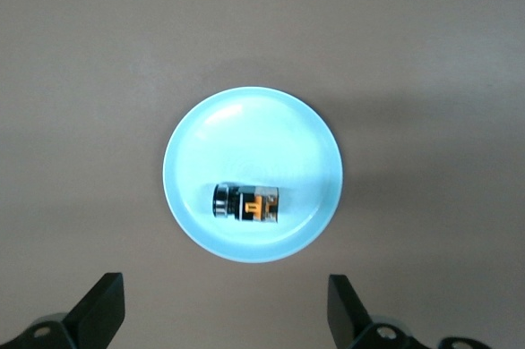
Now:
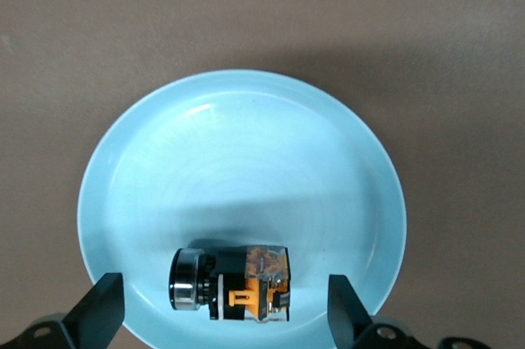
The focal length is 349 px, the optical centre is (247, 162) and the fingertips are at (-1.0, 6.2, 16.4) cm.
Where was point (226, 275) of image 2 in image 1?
[244, 194]
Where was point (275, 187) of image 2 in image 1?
[273, 153]
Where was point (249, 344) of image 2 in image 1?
[254, 246]
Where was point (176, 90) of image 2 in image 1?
[221, 96]
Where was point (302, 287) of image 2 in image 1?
[286, 213]
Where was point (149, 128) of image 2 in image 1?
[205, 117]
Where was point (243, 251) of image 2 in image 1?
[253, 186]
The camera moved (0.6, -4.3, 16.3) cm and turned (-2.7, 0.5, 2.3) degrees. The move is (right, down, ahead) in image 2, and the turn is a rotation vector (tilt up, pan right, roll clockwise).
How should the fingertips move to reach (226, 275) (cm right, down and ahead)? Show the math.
Match in image 1: (244, 194)
Lens distortion: small
Corrected for the turn = (244, 194) rotated by (2.7, -0.5, -2.3) degrees = (242, 178)
Disparity in y = 178 - 275 = -97 px
Pixels from centre = 178 - 162 = 16 px
Depth = (focal length × move down - pixels from centre × move ahead) / disparity = (349 × (-4.3) - 16 × 16.3) / (-97) = (-1500.7 - 260.8) / (-97) = -1761.5 / (-97) = 18.2 cm
Right of the camera = (x - centre x) × depth / focal length = (226 - 247) × 18.2 / 349 = -1.1 cm
Down from the camera = (y - centre y) × depth / focal length = (275 - 162) × 18.2 / 349 = 5.9 cm
From the fingertips = (right, down, depth) - fingertips = (-1.1, 5.9, 18.2) - (-1.0, 6.2, 16.4) = (-0.1, -0.3, 1.8) cm
Would closing now pinch that exact spot? no
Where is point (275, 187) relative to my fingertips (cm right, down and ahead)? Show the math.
Match in image 1: (273, 153)
Lens distortion: small
Corrected for the turn = (273, 153) rotated by (2.7, -0.5, -2.3) degrees = (269, 136)
Disparity in y = 136 - 187 = -51 px
Pixels from centre = 136 - 162 = -26 px
Depth = (focal length × move down - pixels from centre × move ahead) / disparity = (349 × (-4.3) - (-26) × 16.3) / (-51) = (-1500.7 - (-423.8)) / (-51) = -1076.9 / (-51) = 21.1 cm
Right of the camera = (x - centre x) × depth / focal length = (275 - 247) × 21.1 / 349 = 1.7 cm
Down from the camera = (y - centre y) × depth / focal length = (187 - 162) × 21.1 / 349 = 1.5 cm
From the fingertips = (right, down, depth) - fingertips = (1.7, 1.5, 21.1) - (-1.0, 6.2, 16.4) = (2.7, -4.7, 4.7) cm
Would closing now pinch that exact spot? no
